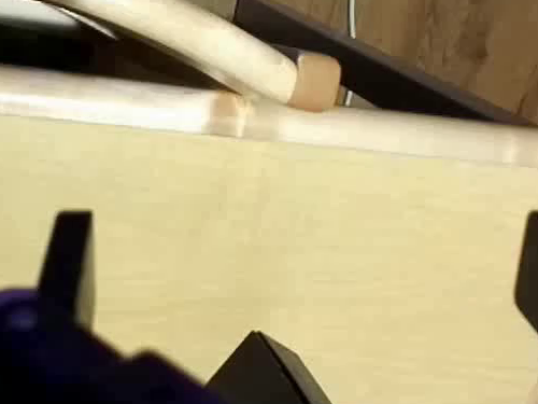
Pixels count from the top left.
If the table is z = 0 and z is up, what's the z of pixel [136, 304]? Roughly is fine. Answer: Its height is 0in.
